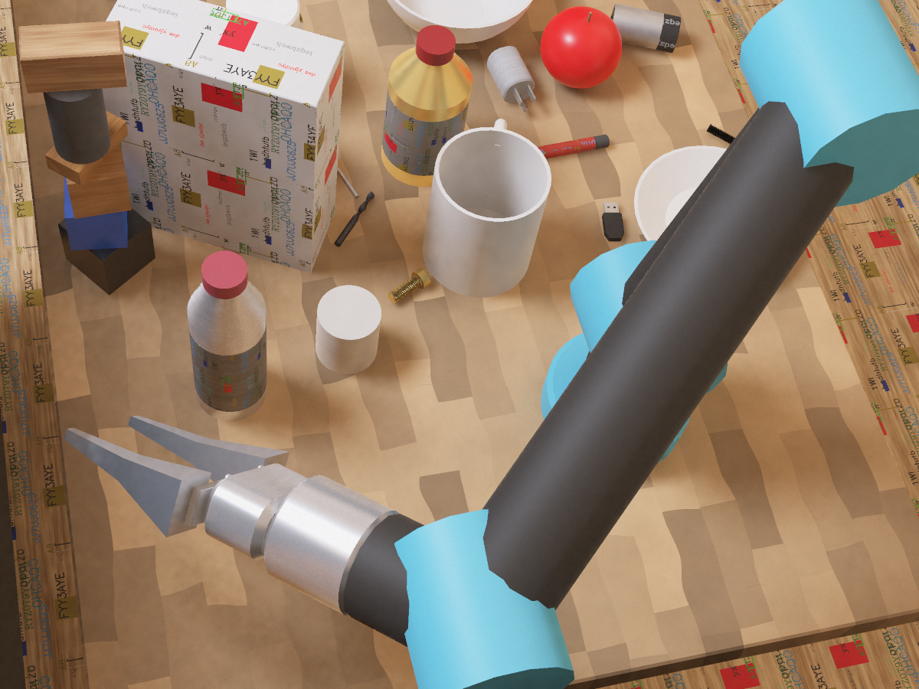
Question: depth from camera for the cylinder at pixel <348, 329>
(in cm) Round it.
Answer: 104

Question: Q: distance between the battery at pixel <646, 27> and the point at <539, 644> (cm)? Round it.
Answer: 69

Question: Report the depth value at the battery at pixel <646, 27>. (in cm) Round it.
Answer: 127

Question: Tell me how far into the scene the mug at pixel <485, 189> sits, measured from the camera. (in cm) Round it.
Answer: 115

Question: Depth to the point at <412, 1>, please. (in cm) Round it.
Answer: 128

